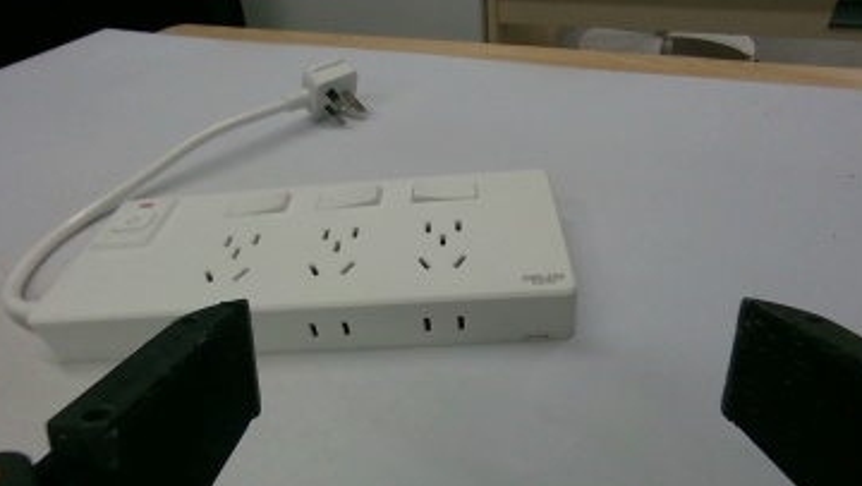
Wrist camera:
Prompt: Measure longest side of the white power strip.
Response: 20.6 cm.

